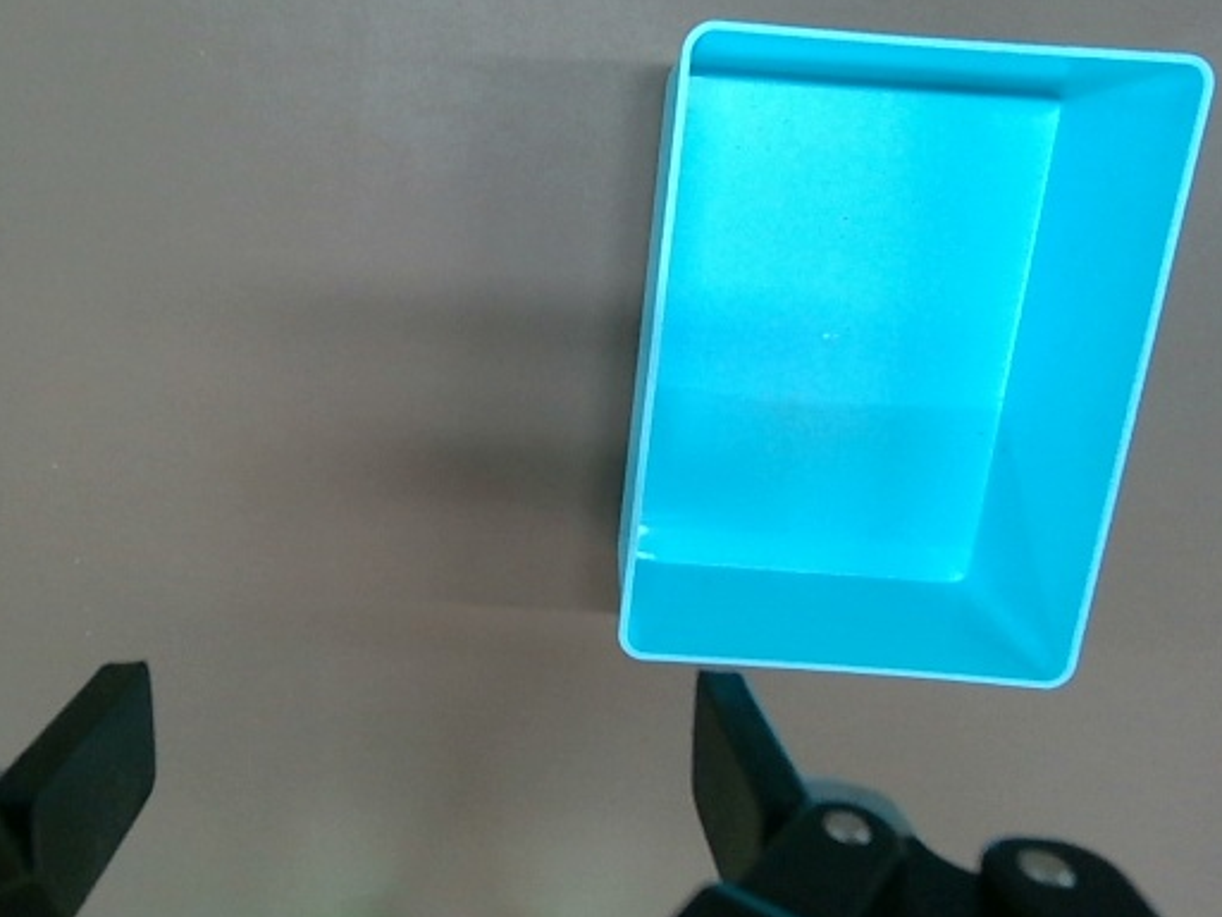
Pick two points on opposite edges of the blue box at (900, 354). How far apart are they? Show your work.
Physical size ≈ 25.0 cm
Opposite edges: (642, 327), (1141, 380)
Size in pixels = √((1141 − 642)² + (380 − 327)²) = 502 px
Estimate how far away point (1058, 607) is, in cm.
49.7
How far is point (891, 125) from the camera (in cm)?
52.3
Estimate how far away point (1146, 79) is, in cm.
44.9
